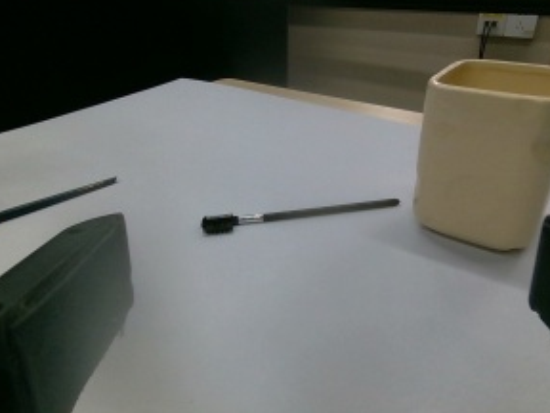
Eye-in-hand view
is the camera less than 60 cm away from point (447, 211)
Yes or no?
yes
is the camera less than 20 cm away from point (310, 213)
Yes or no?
no
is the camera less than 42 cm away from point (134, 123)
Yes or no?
no
